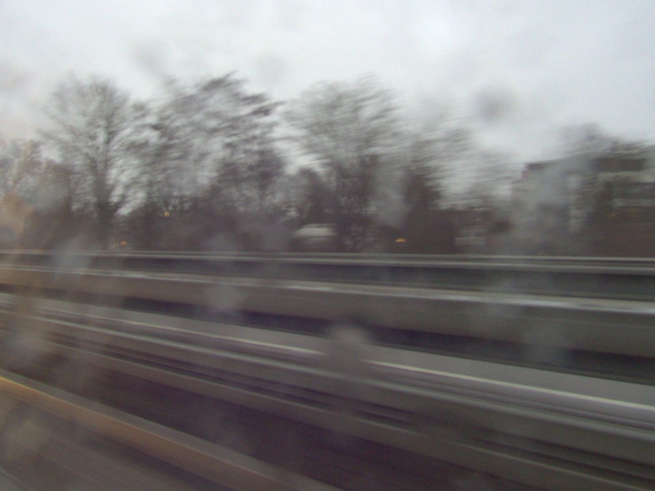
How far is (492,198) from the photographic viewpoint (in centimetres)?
2019

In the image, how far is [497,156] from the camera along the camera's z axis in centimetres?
2059

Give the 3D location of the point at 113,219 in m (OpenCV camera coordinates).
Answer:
(-14.41, -1.69, 34.42)

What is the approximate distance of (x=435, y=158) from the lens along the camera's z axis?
20637mm

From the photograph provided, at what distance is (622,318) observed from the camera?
7.59ft

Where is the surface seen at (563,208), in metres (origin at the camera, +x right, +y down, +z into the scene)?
(15.01, -2.31, 36.65)

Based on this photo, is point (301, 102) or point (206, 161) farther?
point (206, 161)

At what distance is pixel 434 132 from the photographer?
21.3 metres

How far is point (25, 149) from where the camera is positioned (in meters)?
48.5

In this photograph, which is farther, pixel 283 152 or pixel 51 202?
pixel 51 202

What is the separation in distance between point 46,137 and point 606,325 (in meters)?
33.9

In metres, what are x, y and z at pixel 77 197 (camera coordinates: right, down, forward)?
(-17.46, -3.22, 35.25)

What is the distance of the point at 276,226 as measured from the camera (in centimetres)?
2526

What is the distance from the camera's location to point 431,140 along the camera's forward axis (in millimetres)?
21376

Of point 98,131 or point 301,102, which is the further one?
point 98,131

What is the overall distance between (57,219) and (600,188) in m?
36.6

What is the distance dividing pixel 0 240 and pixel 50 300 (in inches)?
1710

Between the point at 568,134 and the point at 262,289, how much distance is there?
37164 mm

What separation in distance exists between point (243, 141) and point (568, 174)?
70.6 feet

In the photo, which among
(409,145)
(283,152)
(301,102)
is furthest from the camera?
(283,152)

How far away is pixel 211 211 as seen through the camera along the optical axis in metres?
29.6

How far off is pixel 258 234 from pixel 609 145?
77.9ft

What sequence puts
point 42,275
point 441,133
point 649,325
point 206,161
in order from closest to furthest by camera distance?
1. point 649,325
2. point 42,275
3. point 441,133
4. point 206,161
